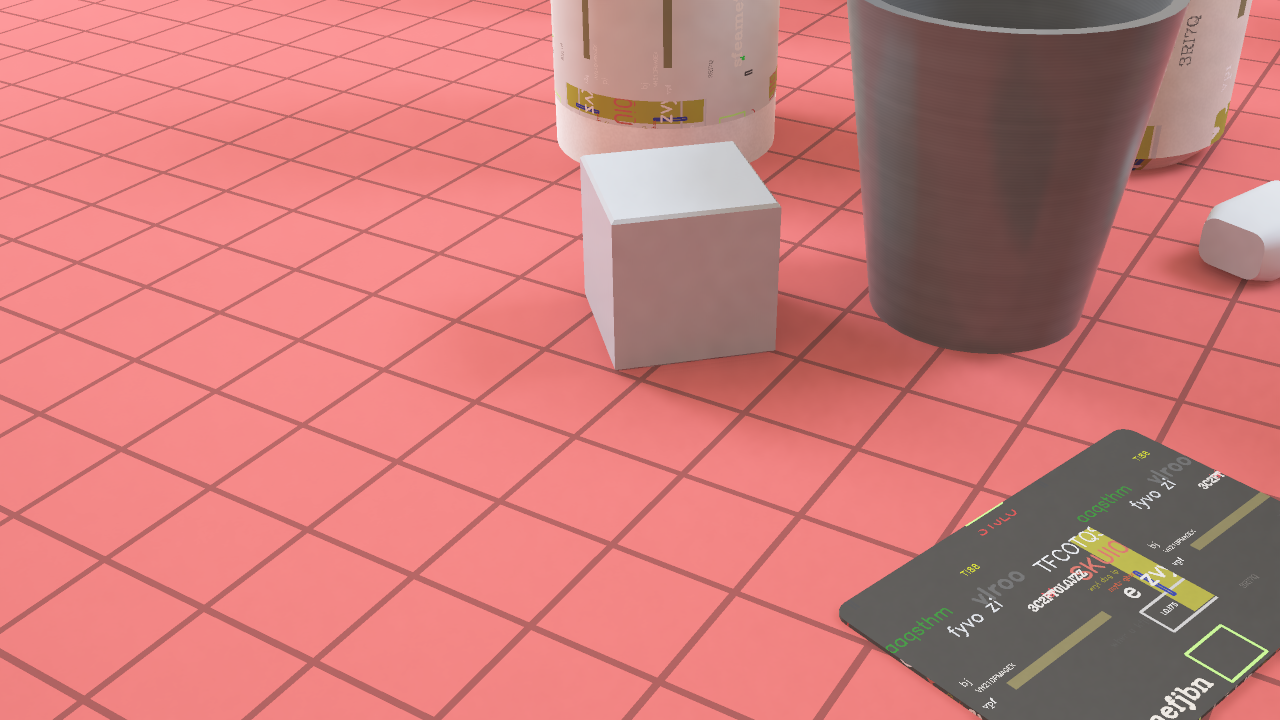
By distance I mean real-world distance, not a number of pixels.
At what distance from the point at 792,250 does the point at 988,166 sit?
0.266 ft

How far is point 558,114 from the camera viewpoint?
410 millimetres

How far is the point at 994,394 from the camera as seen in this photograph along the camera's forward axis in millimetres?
296

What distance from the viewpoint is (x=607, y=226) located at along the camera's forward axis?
29.2 cm

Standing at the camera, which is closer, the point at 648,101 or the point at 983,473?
the point at 983,473

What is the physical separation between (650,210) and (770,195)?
2.6 cm

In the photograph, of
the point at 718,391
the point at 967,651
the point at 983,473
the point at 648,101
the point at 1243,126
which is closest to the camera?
the point at 967,651

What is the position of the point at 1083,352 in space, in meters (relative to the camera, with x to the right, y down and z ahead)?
(0.099, -0.002, 0.310)

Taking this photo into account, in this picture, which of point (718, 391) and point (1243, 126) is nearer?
point (718, 391)

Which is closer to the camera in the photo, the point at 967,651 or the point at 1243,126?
the point at 967,651

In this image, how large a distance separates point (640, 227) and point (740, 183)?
0.028 meters

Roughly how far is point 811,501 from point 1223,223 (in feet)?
0.465

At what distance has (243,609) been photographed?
240 millimetres

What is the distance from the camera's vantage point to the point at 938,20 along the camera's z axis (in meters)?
0.270

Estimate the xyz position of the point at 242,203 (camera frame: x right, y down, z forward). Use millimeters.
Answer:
(-109, -43, 384)

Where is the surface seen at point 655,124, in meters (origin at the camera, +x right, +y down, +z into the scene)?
(0.004, -0.065, 0.386)

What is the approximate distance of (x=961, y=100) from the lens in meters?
0.275

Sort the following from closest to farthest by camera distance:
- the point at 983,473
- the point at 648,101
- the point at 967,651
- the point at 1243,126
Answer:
the point at 967,651, the point at 983,473, the point at 648,101, the point at 1243,126

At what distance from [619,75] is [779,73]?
0.337ft

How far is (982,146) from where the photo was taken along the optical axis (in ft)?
0.915

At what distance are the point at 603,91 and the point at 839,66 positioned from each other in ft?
0.391

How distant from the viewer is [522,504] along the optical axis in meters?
0.265

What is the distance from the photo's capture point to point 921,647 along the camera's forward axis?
9.02 inches
